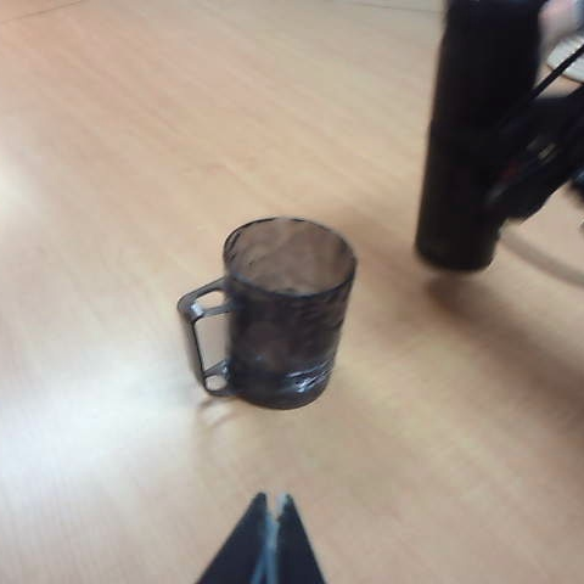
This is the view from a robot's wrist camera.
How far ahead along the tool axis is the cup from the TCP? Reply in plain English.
186 millimeters.
